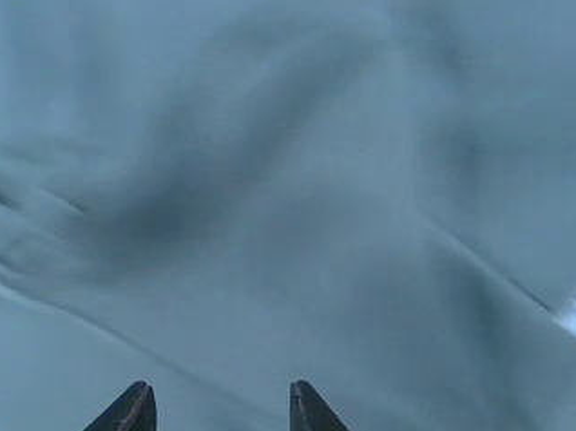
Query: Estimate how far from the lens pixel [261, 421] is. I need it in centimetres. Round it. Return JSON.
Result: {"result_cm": 25}
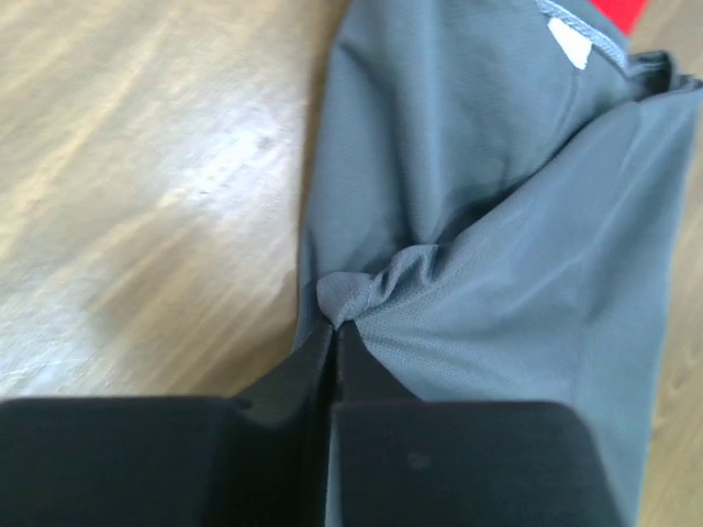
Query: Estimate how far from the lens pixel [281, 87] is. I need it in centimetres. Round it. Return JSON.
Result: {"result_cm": 14}
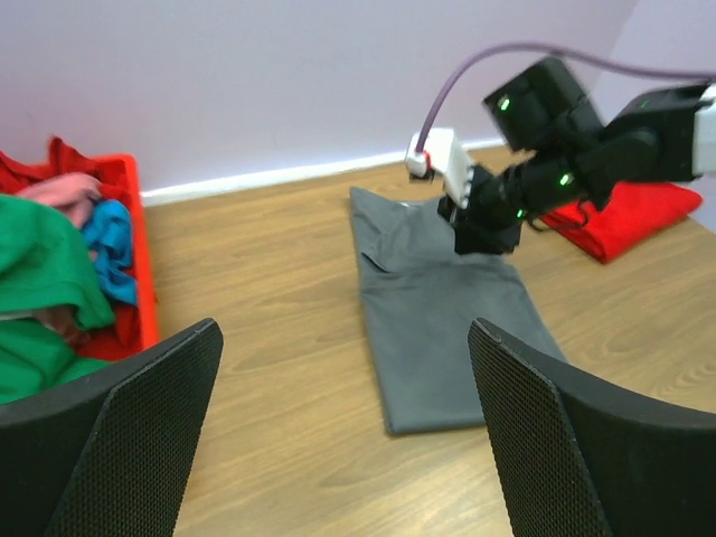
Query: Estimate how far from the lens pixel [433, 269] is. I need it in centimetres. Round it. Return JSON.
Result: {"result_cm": 59}
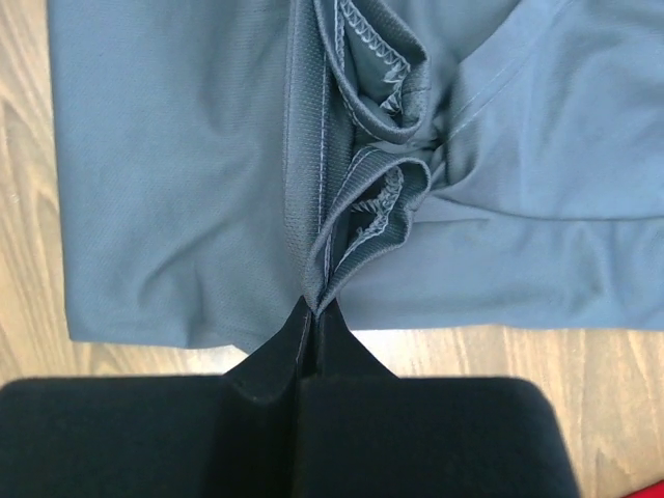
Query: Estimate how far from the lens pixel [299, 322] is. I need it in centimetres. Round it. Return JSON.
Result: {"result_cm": 12}
